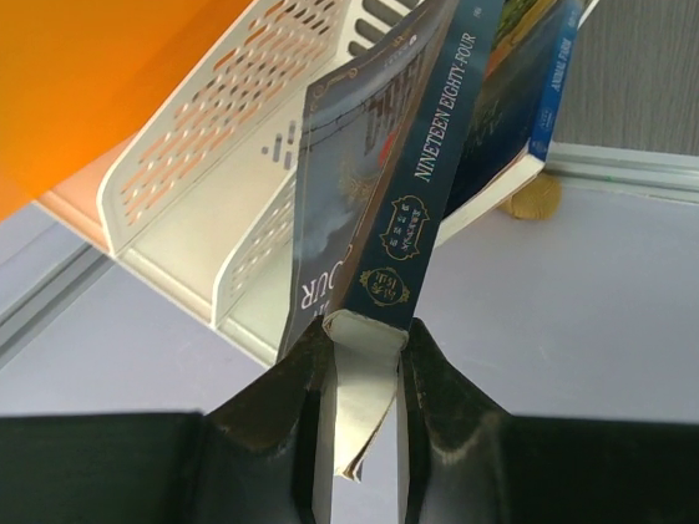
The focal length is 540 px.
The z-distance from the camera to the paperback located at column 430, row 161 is 13.6 cm.
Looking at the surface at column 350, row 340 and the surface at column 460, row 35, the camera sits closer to the surface at column 350, row 340.
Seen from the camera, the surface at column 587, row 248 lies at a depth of 45.4 cm.
